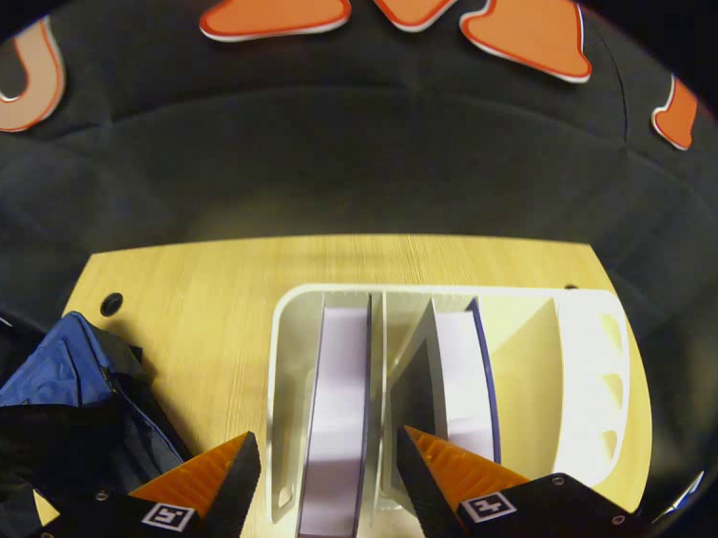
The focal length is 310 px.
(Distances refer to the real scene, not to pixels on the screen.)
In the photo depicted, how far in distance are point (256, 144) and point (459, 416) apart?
1.191ft

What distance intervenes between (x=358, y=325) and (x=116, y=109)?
37.4cm

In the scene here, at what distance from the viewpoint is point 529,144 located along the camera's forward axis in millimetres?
315

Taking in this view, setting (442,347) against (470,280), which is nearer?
(442,347)

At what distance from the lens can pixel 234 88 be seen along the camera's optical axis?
245 millimetres

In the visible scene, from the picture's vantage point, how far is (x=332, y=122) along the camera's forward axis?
0.30m

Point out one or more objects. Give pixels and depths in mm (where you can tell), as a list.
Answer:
- bookshelf [590, 380]
- wooden table [200, 315]: 426 mm

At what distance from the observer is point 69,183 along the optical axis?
0.907 ft

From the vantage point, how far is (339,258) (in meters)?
0.51

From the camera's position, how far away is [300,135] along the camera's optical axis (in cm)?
32.0

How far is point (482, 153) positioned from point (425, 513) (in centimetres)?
40.0

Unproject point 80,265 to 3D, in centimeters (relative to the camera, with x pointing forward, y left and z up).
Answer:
(43.1, 55.7, 3.0)

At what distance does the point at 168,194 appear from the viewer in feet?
1.26

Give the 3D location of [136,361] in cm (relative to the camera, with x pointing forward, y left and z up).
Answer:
(32.5, 30.7, -14.0)

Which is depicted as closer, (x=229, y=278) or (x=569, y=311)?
(x=569, y=311)

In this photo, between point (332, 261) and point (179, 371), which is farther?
point (332, 261)

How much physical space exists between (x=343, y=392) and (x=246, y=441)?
0.06 meters

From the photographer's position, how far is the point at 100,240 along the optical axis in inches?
16.64
